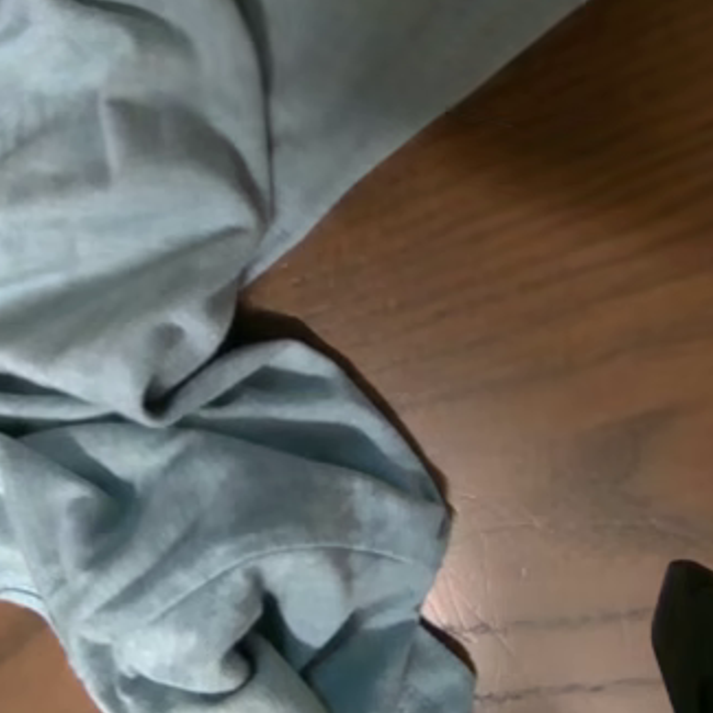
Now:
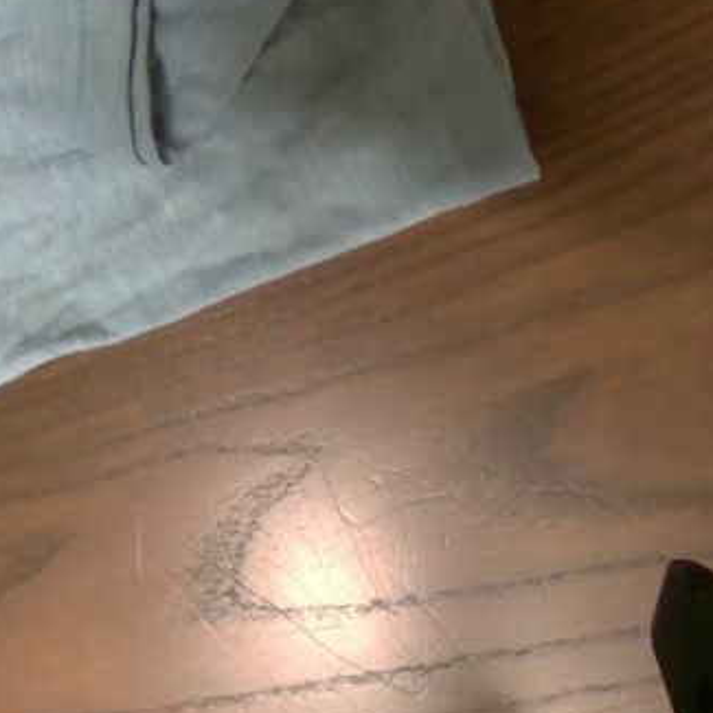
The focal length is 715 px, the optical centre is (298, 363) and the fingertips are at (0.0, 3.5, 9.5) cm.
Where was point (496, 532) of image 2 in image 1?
[575, 564]
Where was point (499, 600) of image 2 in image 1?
[574, 633]
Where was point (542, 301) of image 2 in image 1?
[632, 334]
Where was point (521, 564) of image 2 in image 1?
[598, 599]
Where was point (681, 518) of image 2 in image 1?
out of view
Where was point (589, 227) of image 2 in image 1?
[684, 260]
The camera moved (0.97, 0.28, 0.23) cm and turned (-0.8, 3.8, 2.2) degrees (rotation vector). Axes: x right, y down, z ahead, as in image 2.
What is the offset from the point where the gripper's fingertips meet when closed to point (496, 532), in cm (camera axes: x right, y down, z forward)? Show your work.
In image 1: (575, 564)
Lens distortion: small
With the camera's turn undone = (575, 564) rotated by (0.8, -3.8, -2.2) degrees = (528, 539)
Parallax in x = 528 - 496 = 32 px
Pixels from centre = 528 - 298 = 230 px
Depth = (focal length * move right - pixels from centre * move ahead) / parallax = (715 * 0.97 - 230 * 0.23) / 32 = (693.55 - 52.9) / 32 = 640.65 / 32 = 20.0 cm
Right of the camera = (x - centre x) * depth / focal length = (496 - 298) * 20.0 / 715 = 5.5 cm
Down from the camera = (y - centre y) * depth / focal length = (532 - 363) * 20.0 / 715 = 4.7 cm
From the fingertips = (right, down, depth) - fingertips = (5.5, 4.7, 20.0) - (0.0, 3.5, 9.5) = (5.5, 1.2, 10.5) cm
Between the fingers? no
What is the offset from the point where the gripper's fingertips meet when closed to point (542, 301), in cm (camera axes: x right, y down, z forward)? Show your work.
In image 1: (632, 334)
Lens distortion: small
With the camera's turn undone = (632, 334) rotated by (0.8, -3.8, -2.2) degrees = (575, 313)
Parallax in x = 575 - 542 = 33 px
Pixels from centre = 575 - 298 = 277 px
Depth = (focal length * move right - pixels from centre * move ahead) / parallax = (715 * 0.97 - 277 * 0.23) / 33 = (693.55 - 63.71) / 33 = 629.84 / 33 = 19.1 cm
Right of the camera = (x - centre x) * depth / focal length = (542 - 298) * 19.1 / 715 = 6.5 cm
Down from the camera = (y - centre y) * depth / focal length = (301 - 363) * 19.1 / 715 = -1.7 cm
From the fingertips = (right, down, depth) - fingertips = (6.5, -1.7, 19.1) - (0.0, 3.5, 9.5) = (6.5, -5.2, 9.6) cm
Between the fingers? no
